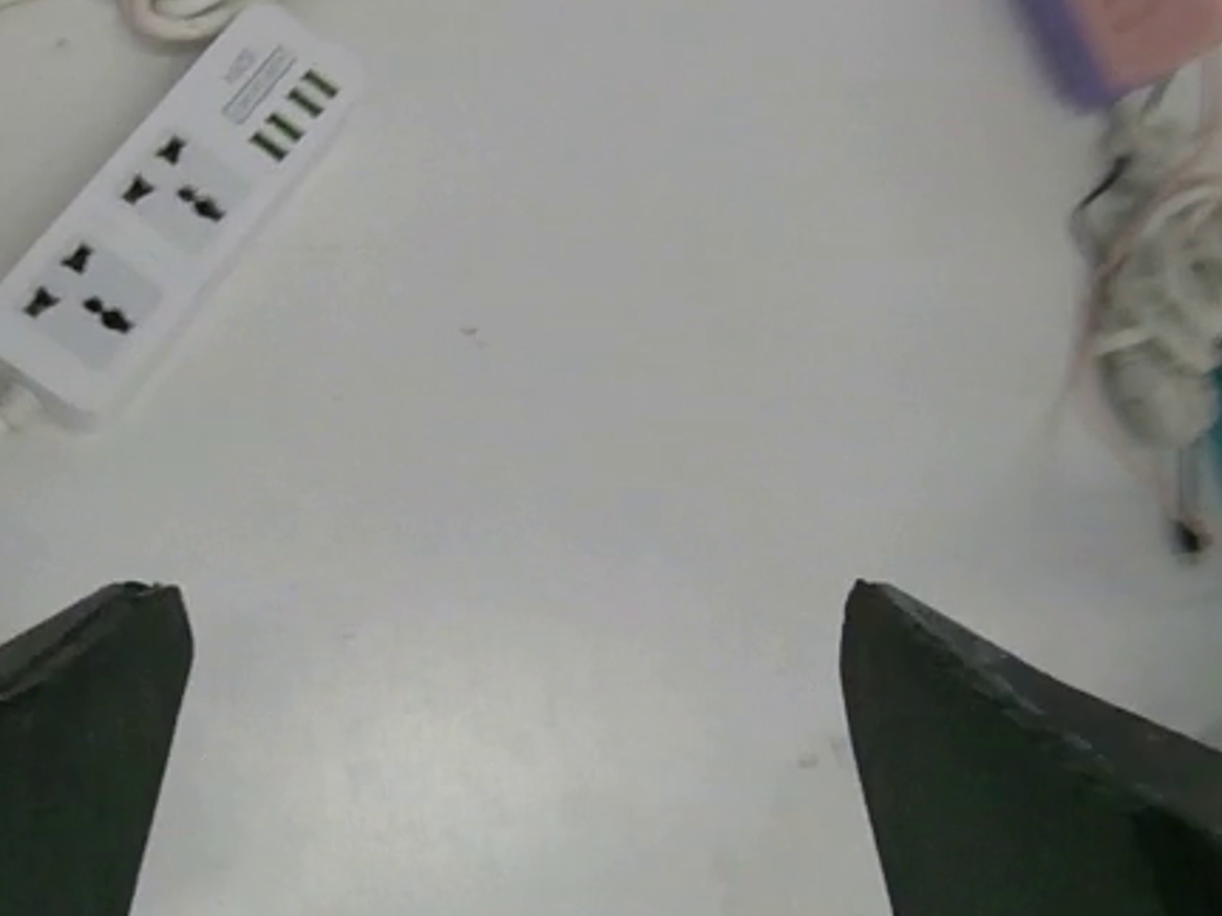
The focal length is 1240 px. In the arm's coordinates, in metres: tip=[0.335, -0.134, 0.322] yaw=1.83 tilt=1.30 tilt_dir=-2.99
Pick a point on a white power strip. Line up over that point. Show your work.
White power strip: at (97, 299)
Spot straight below the gripper: (194, 834)
Error right in the image ~ -0.054 m
Error up in the image ~ 0.156 m
Image right, in the arm's axes = (cos(yaw), sin(yaw)) = (cos(1.83), sin(1.83)) = (-0.256, 0.967)
Image up, in the arm's axes = (-sin(yaw), cos(yaw)) = (-0.967, -0.256)
Move = error right * image right + error up * image up = -0.054 * (-0.256, 0.967) + 0.156 * (-0.967, -0.256) = (-0.137, -0.092) m
New position = tip + move = (0.335, -0.134) + (-0.137, -0.092) = (0.198, -0.226) m
Length of the move = sqrt((-0.137)**2 + (-0.092)**2) = 0.165 m
Lined up before the move (within 0.02 m)? 0.165 >= 0.02, so no
